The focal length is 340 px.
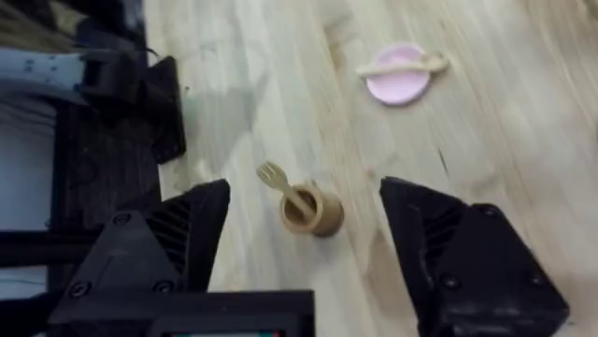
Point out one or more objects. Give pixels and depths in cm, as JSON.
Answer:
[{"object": "wooden cup", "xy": [313, 212], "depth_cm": 42.8}]

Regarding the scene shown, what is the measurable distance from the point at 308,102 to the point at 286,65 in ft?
0.254

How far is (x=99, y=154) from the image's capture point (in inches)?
73.35

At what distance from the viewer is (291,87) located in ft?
1.672

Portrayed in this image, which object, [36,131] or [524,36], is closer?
[524,36]

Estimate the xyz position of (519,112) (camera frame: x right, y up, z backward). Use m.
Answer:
(0.233, 0.055, -0.367)

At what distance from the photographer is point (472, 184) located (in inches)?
14.76

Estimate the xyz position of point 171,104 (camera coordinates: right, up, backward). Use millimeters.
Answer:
(-229, 103, -595)

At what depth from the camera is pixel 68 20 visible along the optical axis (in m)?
1.206

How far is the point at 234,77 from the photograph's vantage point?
565 mm

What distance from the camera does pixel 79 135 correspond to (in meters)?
1.961

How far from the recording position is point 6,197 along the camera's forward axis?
166.1cm

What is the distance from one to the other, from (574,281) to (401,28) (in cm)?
33.9

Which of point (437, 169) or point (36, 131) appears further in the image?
point (36, 131)

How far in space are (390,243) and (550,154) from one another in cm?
19.0

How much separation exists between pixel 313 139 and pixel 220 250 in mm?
221

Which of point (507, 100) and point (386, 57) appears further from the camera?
point (386, 57)

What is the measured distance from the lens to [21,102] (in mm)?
1741
